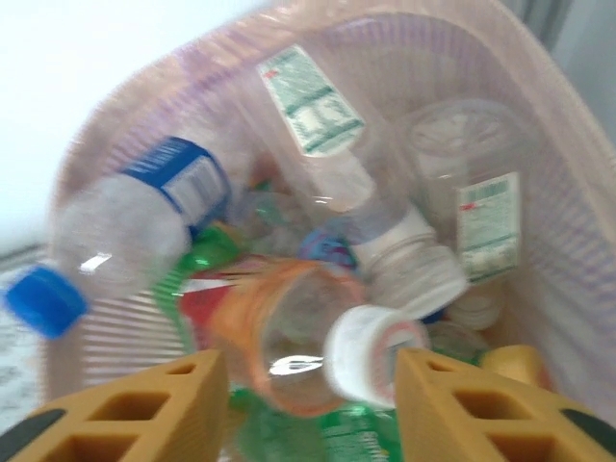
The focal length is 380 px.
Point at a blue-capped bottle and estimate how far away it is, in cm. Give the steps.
Position in the image: (125, 230)
Endpoints: (99, 180), (166, 271)
Size in pixels = sqrt((166 - 99)^2 + (271 - 180)^2) = 113 px
Actual size ≈ 5.5 cm
Distance from the camera = focal length * actual size / size in pixels = 380 * 5.5 / 113 = 18.5 cm
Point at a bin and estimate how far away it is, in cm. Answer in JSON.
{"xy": [416, 53], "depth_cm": 22.3}
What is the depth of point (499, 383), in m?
0.072
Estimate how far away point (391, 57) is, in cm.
23.2
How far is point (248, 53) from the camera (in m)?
0.226
